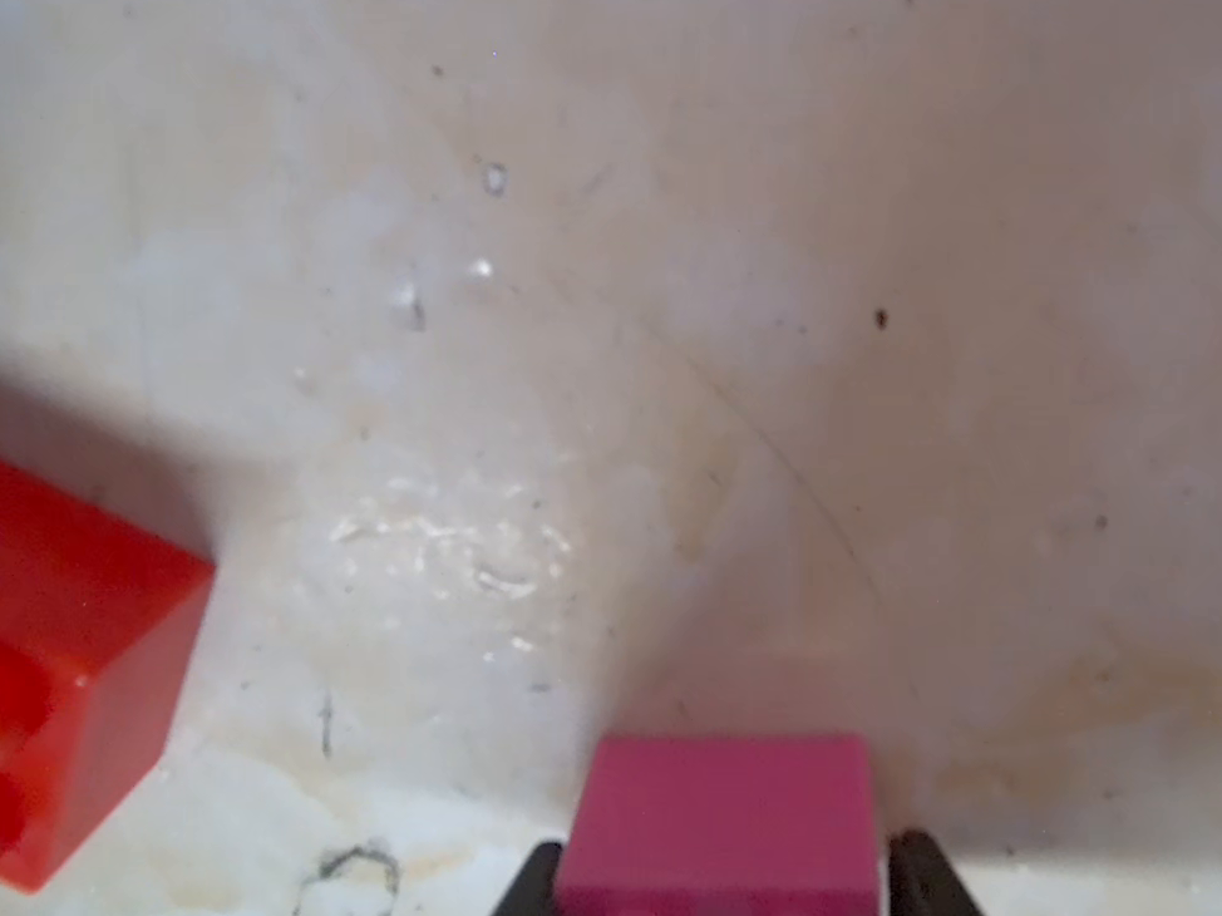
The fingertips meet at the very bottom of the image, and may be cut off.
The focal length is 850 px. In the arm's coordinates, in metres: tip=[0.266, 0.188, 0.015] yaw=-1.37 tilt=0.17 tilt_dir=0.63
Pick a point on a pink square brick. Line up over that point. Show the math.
Pink square brick: at (720, 871)
Spot straight below the gripper: (719, 904)
Offset right in the picture ≈ 0.001 m
Offset up in the picture ≈ 0.014 m
Picture right, in the arm's axes = (cos(yaw), sin(yaw)) = (cos(-1.37), sin(-1.37)) = (0.199, -0.980)
Picture up, in the arm's axes = (-sin(yaw), cos(yaw)) = (0.980, 0.199)
Move = offset right * picture right + offset up * picture up = 0.001 * (0.199, -0.980) + 0.014 * (0.980, 0.199) = (0.014, 0.002) m
Goal = tip + move = (0.266, 0.188) + (0.014, 0.002) = (0.280, 0.190) m
Length of the move = sqrt(0.014^2 + 0.002^2) = 0.014 m
Lined up before the move (within 0.02 m)? 0.014 < 0.02, so yes
